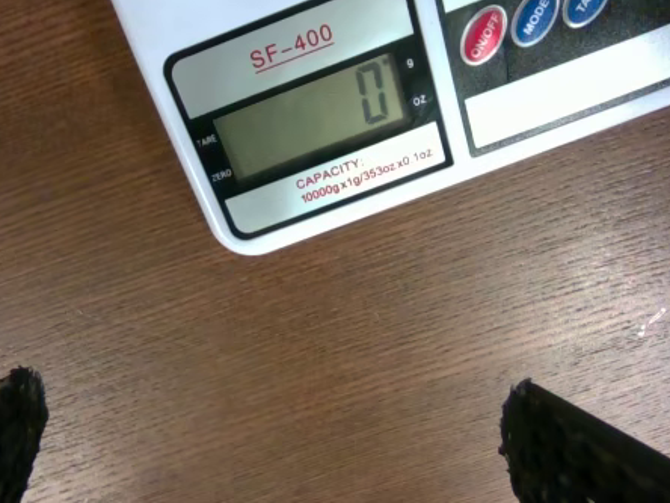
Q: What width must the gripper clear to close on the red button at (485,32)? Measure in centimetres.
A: 1.1 cm
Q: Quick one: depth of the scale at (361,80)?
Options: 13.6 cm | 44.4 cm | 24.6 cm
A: 13.6 cm
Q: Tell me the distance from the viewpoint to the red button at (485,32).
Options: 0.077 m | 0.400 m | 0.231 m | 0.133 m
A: 0.133 m
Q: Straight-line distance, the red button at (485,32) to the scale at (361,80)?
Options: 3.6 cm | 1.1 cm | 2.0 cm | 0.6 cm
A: 3.6 cm
